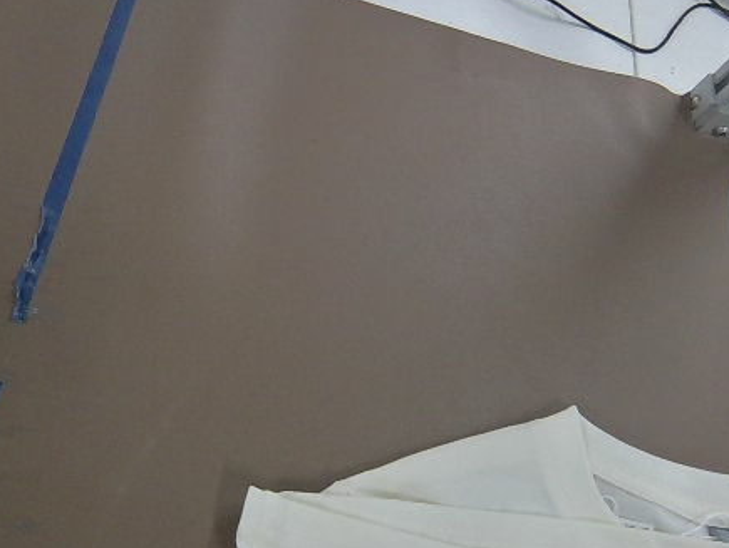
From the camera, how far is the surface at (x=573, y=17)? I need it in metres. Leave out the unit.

0.715

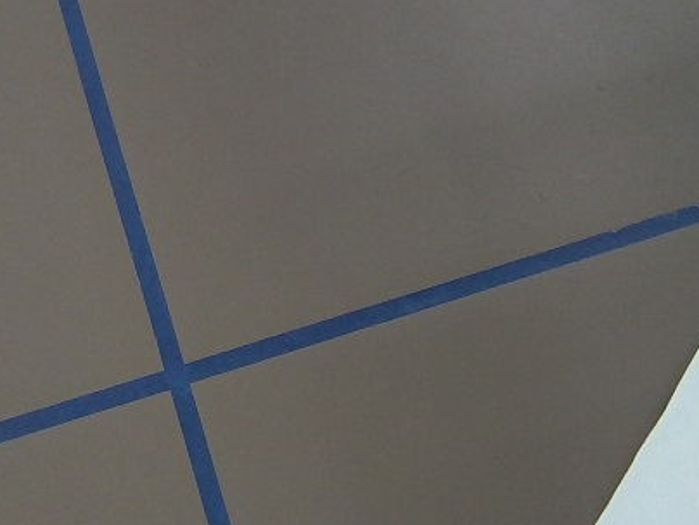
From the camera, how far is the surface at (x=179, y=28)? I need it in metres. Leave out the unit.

0.435

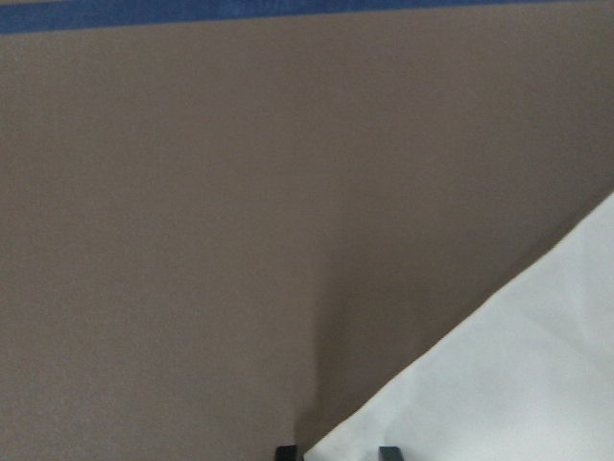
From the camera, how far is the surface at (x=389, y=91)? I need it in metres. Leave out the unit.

0.156

